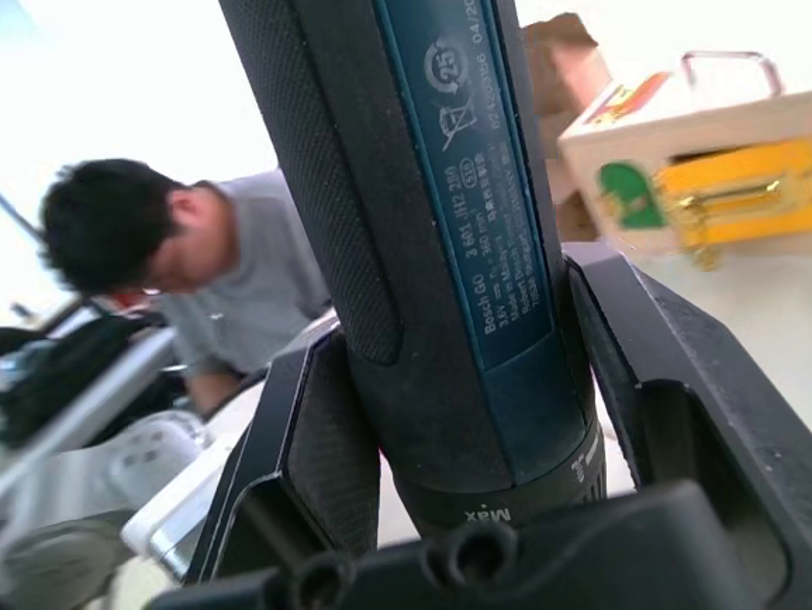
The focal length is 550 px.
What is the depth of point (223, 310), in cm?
99.7
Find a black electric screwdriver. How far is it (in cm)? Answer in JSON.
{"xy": [379, 40], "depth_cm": 5.6}
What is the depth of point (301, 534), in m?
0.064
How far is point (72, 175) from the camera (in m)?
0.794
